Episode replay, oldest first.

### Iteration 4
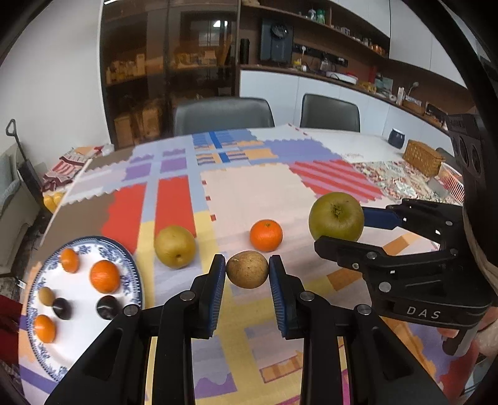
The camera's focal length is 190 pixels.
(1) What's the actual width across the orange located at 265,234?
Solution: approx. 4.1cm

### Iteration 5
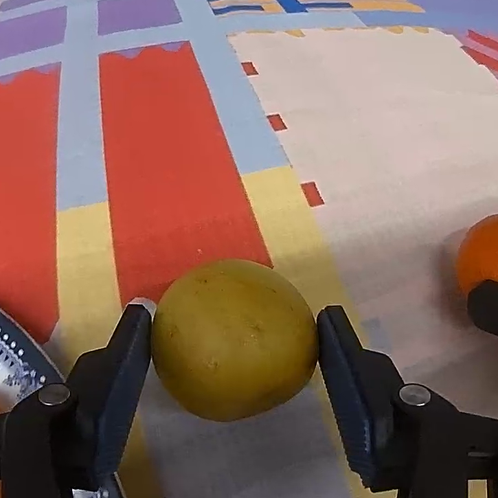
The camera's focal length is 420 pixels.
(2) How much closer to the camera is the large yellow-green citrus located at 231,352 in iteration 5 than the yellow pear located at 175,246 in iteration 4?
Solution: 8.8cm
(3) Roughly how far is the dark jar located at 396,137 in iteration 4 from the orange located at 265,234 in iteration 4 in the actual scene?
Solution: approx. 96.2cm
